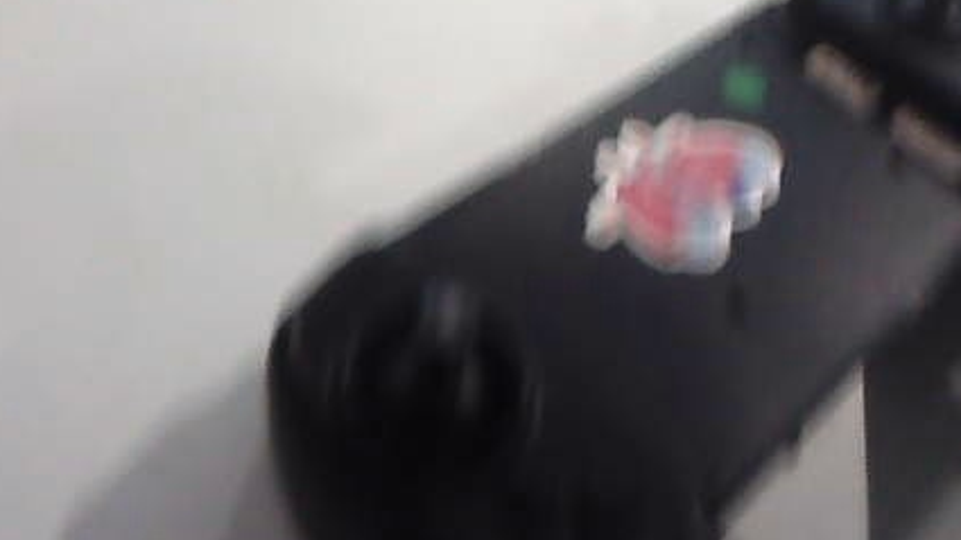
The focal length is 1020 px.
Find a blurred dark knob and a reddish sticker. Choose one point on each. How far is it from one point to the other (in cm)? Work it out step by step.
Blurred dark knob: at (448, 353), depth ≈ 16.4 cm
Reddish sticker: at (686, 188), depth ≈ 21.9 cm
Difference across the image ≈ 5.4 cm
Depth difference = 21.9 - 16.4 = 5.5 cm
Distance = √(difference across the image² + depth difference²) = √(5.4² + 5.5²) = 7.7 cm
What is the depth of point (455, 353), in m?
0.164
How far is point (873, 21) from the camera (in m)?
0.258
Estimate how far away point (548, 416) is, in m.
0.171
